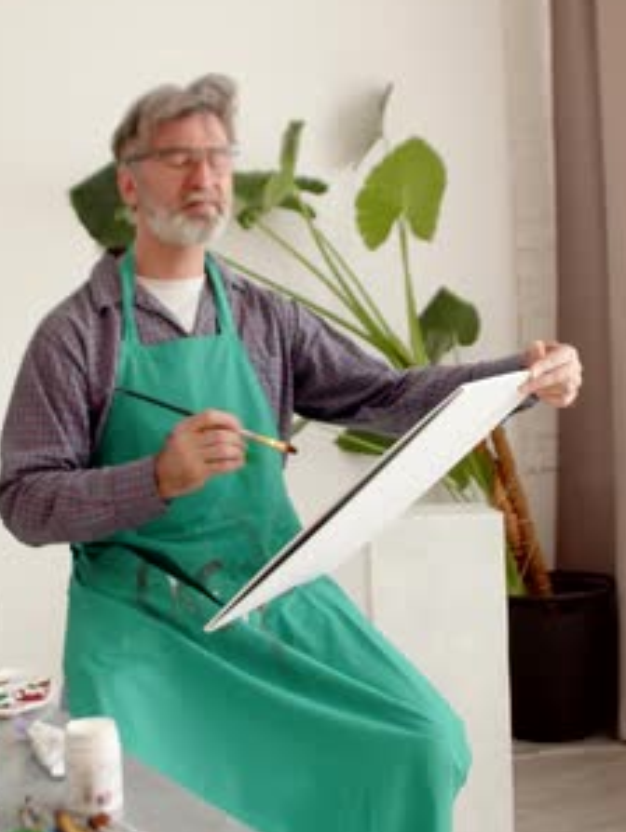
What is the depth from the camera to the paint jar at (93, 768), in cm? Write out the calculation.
Opposite edges: (93, 717), (92, 816)
True span across the view ~ 8.3 cm
Apparent span = sqrt((93 - 92)**2 + (816 - 717)**2) = 99 px
Focal length ~ 1210 px
Depth = focal length * true span / apparent span = 1210 * 8.3 / 99 = 101.4 cm
